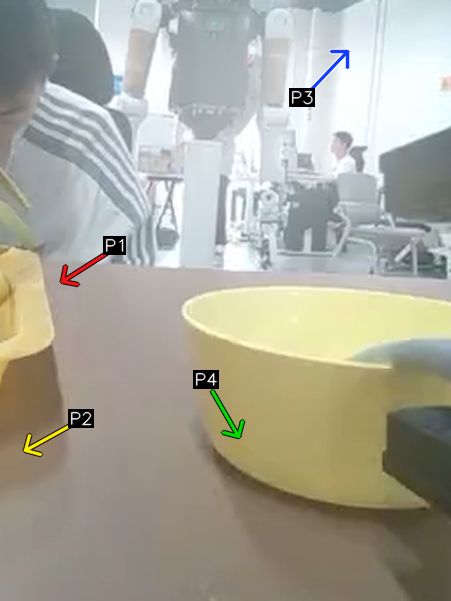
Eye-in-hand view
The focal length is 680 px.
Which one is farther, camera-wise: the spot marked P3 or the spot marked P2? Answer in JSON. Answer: {"value": "spot marked P3"}
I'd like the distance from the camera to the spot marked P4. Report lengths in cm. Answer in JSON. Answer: {"value_cm": 20.7}
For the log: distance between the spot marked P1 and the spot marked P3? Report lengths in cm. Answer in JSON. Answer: {"value_cm": 730.5}
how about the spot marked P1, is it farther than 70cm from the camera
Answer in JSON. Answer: {"value": false}
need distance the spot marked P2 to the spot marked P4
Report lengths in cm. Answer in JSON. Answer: {"value_cm": 7.1}
